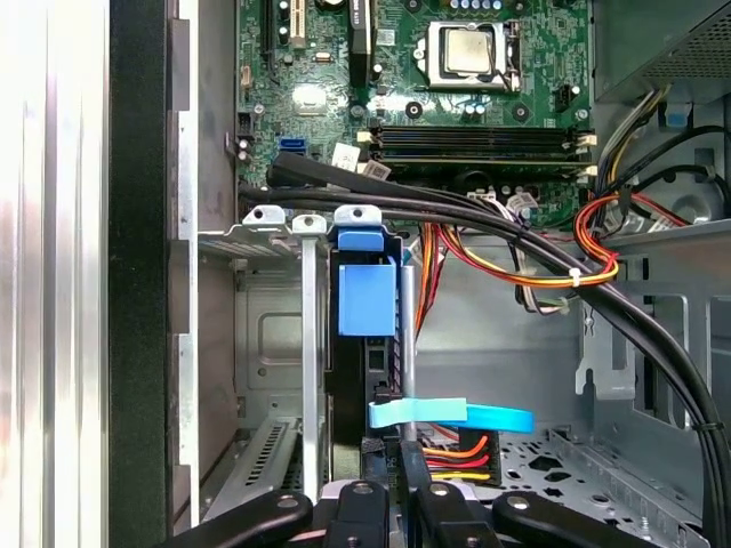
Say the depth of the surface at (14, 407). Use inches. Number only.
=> 12.3
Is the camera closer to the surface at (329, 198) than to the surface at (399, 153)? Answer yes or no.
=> yes
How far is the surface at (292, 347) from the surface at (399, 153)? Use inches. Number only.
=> 5.9
